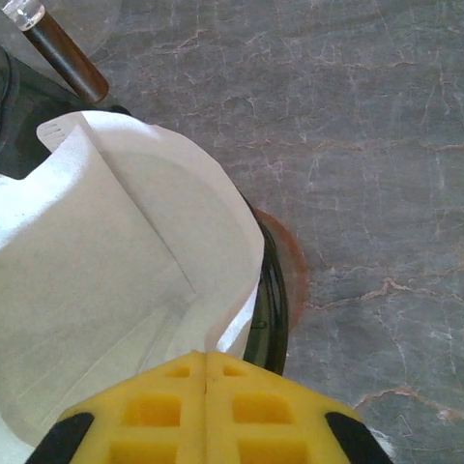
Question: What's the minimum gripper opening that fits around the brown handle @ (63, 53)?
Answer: 2.0 cm

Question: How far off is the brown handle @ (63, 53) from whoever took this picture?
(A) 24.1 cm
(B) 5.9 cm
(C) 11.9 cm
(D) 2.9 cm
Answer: (A)

